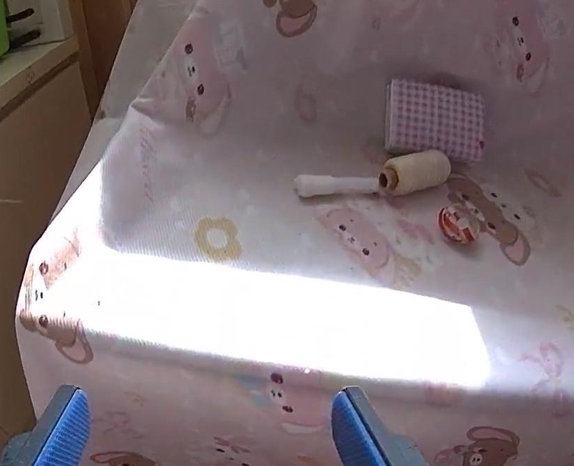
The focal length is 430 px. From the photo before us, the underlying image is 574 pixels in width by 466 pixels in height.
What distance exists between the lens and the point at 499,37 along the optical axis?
27.6 cm

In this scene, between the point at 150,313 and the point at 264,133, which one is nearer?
the point at 150,313

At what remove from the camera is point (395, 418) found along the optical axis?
182mm

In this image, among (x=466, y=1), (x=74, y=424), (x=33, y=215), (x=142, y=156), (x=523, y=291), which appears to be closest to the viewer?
(x=74, y=424)

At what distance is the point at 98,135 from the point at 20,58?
0.269 meters

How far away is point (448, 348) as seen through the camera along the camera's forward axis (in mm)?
186

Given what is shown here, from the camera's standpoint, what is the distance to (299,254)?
0.742 feet

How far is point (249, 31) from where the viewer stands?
0.284 m

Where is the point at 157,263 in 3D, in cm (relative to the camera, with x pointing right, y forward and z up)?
(-6.6, 21.2, -1.5)

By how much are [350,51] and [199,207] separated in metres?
0.168

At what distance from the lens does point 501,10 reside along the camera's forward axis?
0.265 meters

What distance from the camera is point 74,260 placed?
0.666ft

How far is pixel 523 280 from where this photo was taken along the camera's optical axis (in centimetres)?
22.4

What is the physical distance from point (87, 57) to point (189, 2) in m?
0.450

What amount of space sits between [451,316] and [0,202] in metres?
0.452

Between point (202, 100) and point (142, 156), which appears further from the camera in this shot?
point (202, 100)

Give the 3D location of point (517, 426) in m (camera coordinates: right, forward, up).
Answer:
(0.122, 0.180, -0.091)

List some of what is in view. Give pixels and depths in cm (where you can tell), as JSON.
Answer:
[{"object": "small red-and-white ring", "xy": [457, 225]}, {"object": "beige thread spool", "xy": [414, 171]}, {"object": "white stick", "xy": [334, 185], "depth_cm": 26.4}, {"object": "purple checked packet", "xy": [433, 120], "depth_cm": 29.0}]
